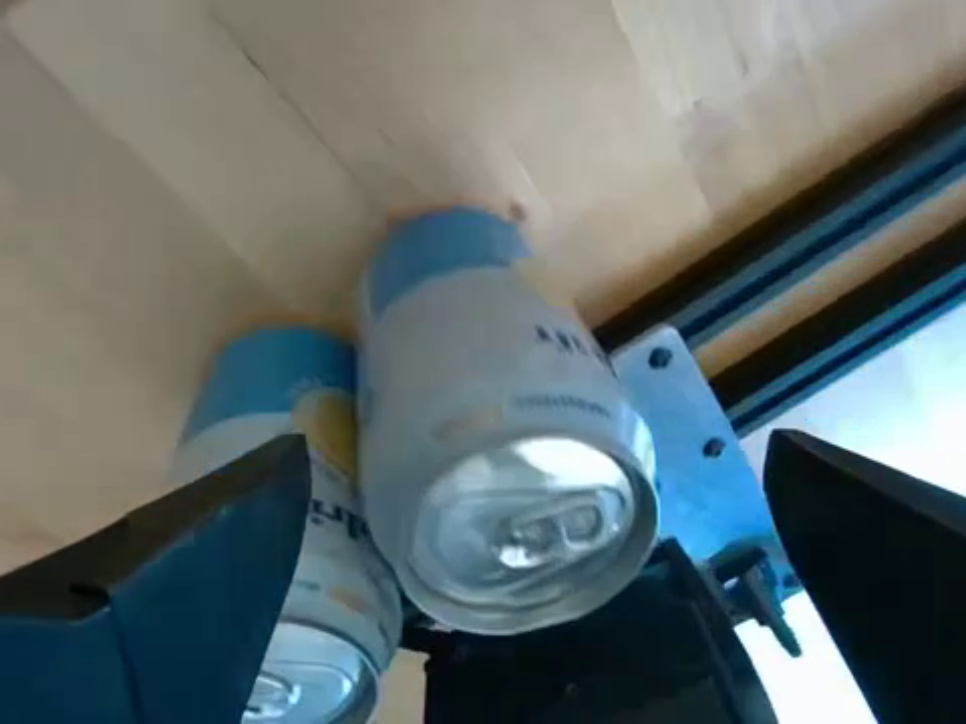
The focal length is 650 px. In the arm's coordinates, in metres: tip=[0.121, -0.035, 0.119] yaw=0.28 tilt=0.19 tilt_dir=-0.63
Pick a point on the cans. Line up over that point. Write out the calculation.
Cans: pixel (516, 471)
Where the gripper would land: (515, 381)
Gap right in the image ≈ -0.002 m
Gap up in the image ≈ -0.011 m
Image right, in the arm's axes = (cos(yaw), sin(yaw)) = (cos(0.28), sin(0.28)) = (0.961, 0.276)
Image up, in the arm's axes = (-sin(yaw), cos(yaw)) = (-0.276, 0.961)
Move = gap right × image right + gap up × image up = -0.002 × (0.961, 0.276) + (-0.011) × (-0.276, 0.961) = (0.001, -0.011) m
Target = tip + move = (0.121, -0.035) + (0.001, -0.011) = (0.122, -0.046) m
Length of the move = √(0.001² + (-0.011)²) = 0.011 m
Already lined up (within 0.02 m)? 0.011 < 0.02, so yes
